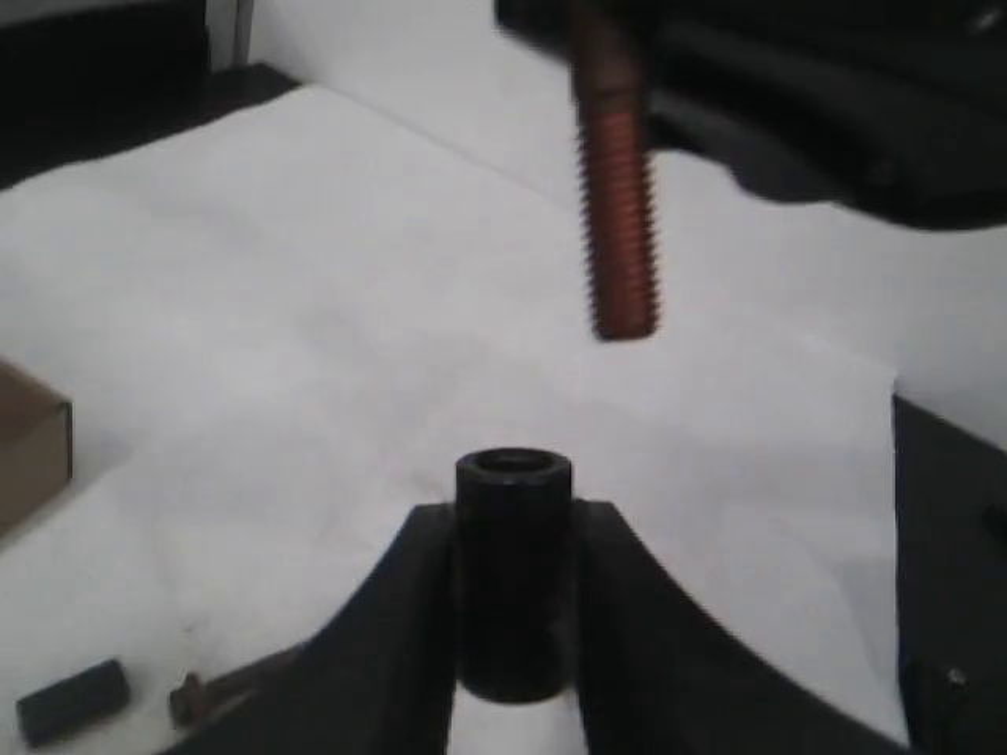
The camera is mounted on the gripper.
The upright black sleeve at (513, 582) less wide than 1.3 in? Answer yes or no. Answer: yes
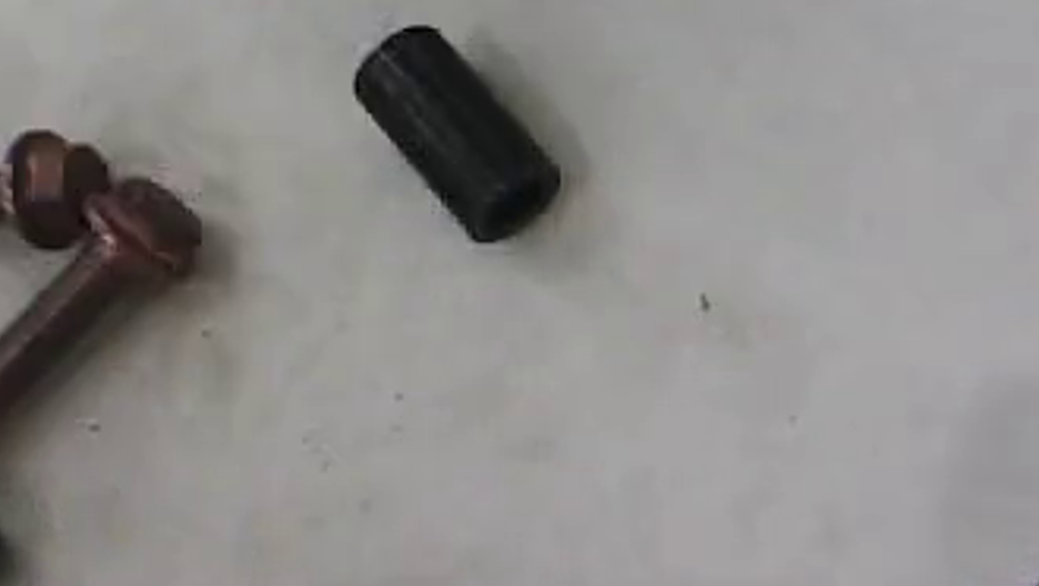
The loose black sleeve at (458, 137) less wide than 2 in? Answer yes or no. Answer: yes
